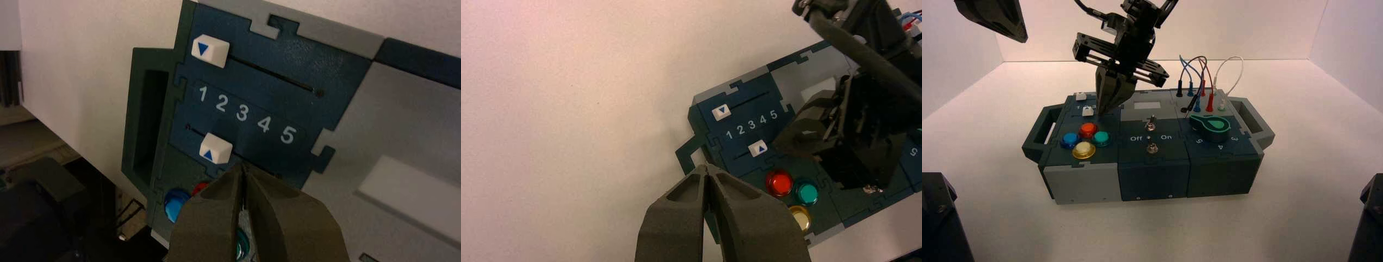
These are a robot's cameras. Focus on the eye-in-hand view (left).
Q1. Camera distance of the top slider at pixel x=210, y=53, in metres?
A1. 0.123 m, roughly.

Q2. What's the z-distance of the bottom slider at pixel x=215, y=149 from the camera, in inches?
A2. Depth: 5.5 in.

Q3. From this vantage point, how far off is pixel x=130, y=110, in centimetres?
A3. Its depth is about 18.8 cm.

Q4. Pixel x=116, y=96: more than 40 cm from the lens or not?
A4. no

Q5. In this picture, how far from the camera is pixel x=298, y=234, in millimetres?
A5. Depth: 70 mm.

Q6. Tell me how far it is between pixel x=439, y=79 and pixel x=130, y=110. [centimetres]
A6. Close to 19.1 cm.

